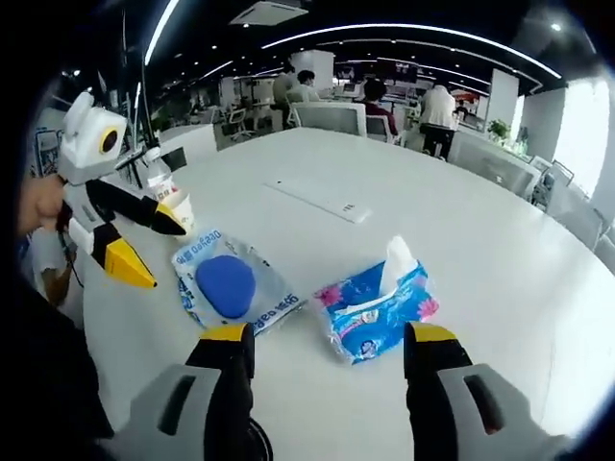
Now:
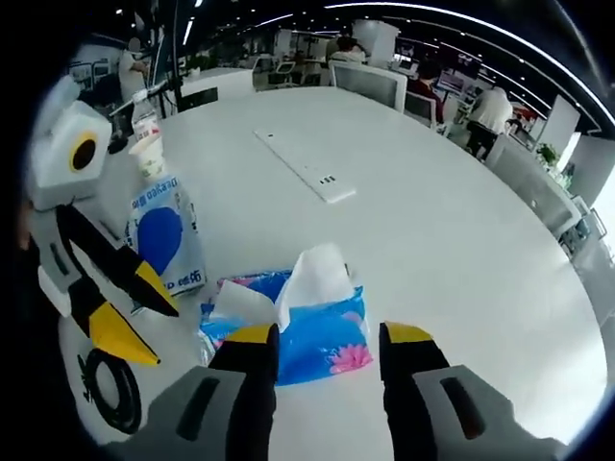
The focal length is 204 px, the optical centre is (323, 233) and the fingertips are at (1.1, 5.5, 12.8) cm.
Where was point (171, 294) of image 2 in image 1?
[277, 319]
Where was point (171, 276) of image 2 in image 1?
[263, 307]
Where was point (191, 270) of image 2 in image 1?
[283, 296]
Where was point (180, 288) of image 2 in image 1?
[284, 311]
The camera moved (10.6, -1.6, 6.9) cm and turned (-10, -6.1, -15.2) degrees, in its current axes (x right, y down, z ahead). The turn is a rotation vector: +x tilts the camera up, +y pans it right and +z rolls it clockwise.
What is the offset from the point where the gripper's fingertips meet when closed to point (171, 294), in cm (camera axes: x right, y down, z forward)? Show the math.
Match in image 1: (277, 319)
Lens distortion: too large to triangulate
Depth by eye ~ 16.4 cm
Right of the camera ~ -16.2 cm
Down from the camera ~ 6.4 cm
From the fingertips = (right, down, depth) - fingertips = (-16.2, 6.4, 16.4) - (1.1, 5.5, 12.8) = (-17.3, 0.9, 3.6) cm
Between the fingers? no
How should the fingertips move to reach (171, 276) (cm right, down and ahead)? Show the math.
Match in image 1: (263, 307)
Lens distortion: too large to triangulate
Depth by eye ~ 17.7 cm
Right of the camera ~ -17.1 cm
Down from the camera ~ 4.7 cm
From the fingertips = (right, down, depth) - fingertips = (-17.1, 4.7, 17.7) - (1.1, 5.5, 12.8) = (-18.2, -0.8, 4.9) cm
Between the fingers? no
